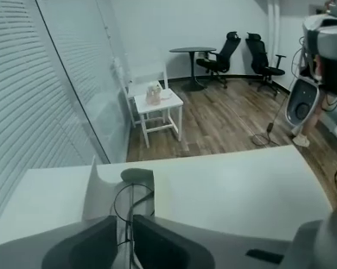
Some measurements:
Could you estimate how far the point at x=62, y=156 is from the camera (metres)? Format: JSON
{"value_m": 0.37}

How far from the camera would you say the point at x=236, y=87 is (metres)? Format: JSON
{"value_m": 2.63}

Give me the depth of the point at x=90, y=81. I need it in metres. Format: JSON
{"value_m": 0.67}

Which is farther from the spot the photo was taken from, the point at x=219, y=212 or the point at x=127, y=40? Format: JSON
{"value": "point at x=127, y=40"}

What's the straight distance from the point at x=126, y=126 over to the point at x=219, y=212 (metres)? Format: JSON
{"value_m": 1.41}

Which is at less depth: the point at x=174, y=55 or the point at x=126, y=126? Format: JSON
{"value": "point at x=126, y=126"}

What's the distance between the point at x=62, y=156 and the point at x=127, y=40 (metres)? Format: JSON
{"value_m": 2.56}

